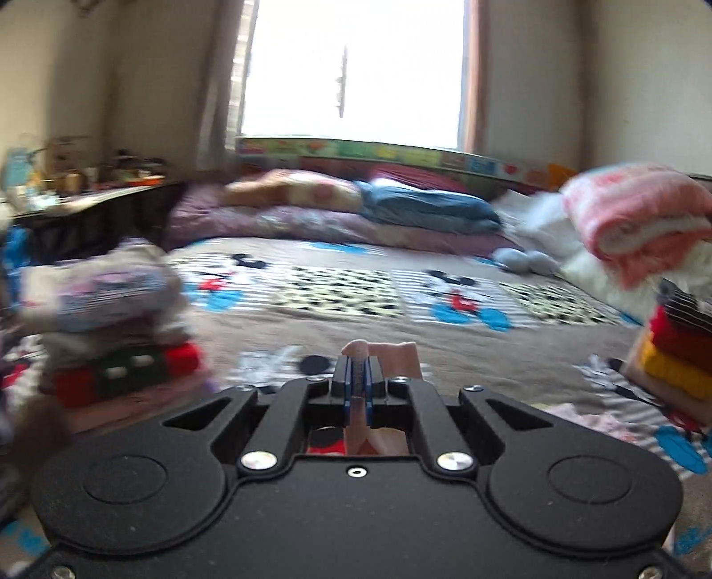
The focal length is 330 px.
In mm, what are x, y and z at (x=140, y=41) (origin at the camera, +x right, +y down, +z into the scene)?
(-1296, -1471, 1236)

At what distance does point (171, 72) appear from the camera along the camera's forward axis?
1.328 m

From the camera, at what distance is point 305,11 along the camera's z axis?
4.358ft

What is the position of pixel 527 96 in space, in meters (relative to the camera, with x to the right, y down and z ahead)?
(0.961, -1.072, 1.459)

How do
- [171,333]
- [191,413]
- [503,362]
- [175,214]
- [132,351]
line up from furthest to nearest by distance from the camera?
[175,214]
[503,362]
[171,333]
[132,351]
[191,413]

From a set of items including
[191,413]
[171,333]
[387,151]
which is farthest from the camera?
[387,151]

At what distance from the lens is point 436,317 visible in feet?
2.220

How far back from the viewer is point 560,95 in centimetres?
144.5

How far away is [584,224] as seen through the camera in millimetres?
865

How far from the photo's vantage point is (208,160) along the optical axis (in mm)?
1464

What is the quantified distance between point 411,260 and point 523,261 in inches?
15.42

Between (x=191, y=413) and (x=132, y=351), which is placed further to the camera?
(x=132, y=351)

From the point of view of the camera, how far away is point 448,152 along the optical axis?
1538mm

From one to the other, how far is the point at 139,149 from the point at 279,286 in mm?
1516

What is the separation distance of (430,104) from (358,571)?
1.908 metres

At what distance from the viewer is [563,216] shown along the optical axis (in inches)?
44.97

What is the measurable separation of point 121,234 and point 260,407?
6.739ft

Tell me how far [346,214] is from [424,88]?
0.950 m

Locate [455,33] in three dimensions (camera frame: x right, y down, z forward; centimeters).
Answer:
(56.1, -144.7, 142.4)

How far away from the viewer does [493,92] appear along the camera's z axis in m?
1.461

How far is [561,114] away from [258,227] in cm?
178.7

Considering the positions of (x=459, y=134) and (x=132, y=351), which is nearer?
(x=132, y=351)
